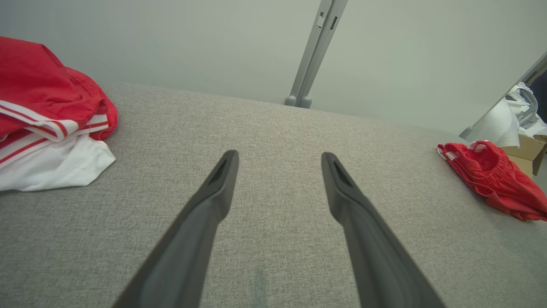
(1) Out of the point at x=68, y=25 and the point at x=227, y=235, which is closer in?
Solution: point at x=227, y=235
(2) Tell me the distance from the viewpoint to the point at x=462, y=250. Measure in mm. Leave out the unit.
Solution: 232
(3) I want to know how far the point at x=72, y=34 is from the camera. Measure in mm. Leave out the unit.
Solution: 401
